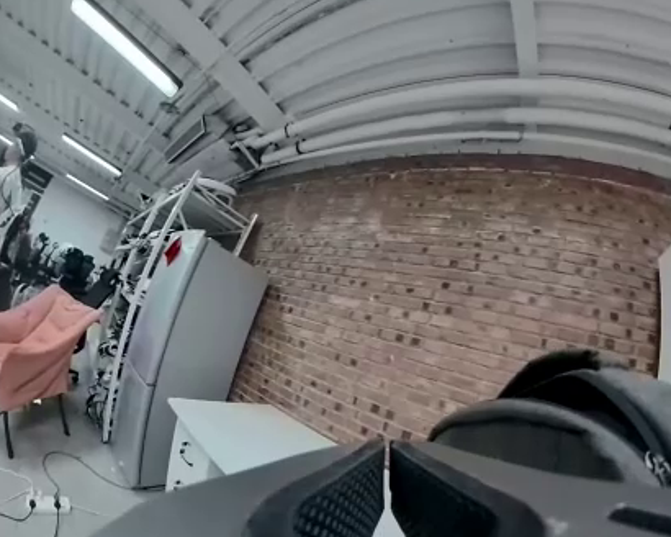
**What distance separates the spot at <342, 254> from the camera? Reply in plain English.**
152.4 cm from the camera.

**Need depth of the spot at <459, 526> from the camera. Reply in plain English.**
Its depth is about 4.2 cm.

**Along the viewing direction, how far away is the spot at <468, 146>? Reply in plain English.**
The spot at <468, 146> sits about 140.1 cm away.

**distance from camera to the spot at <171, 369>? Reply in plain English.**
It's roughly 118.2 cm from the lens.

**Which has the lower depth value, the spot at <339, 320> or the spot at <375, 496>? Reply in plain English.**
The spot at <375, 496>, by the look of it.

